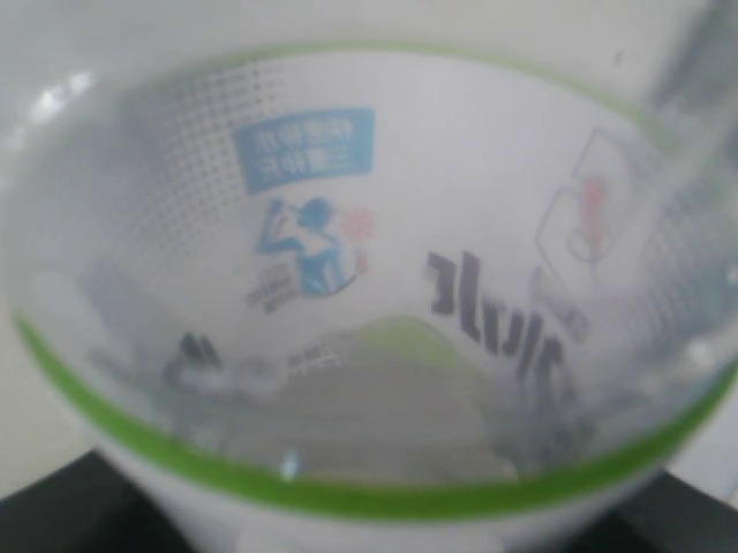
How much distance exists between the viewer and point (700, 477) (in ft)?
0.641

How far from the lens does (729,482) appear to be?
0.193 m

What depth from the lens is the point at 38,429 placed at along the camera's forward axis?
0.699 ft

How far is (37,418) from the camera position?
0.711 ft

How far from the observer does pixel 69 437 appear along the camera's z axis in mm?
211

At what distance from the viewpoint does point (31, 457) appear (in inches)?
8.01

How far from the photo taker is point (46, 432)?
0.695 ft
